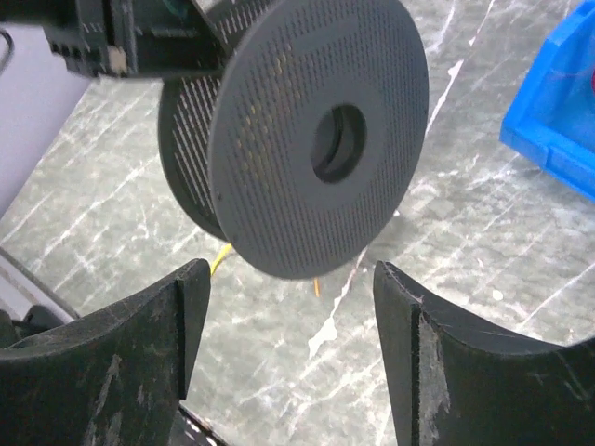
How deep is the grey perforated spool located at [330, 53] relative to the fingertips, in the gripper's pointing direction? Spell it out. Fourteen centimetres.
The grey perforated spool located at [330, 53] — left of the gripper or not? No.
Fingertips: closer than 14 centimetres to the blue bin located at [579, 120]? No.
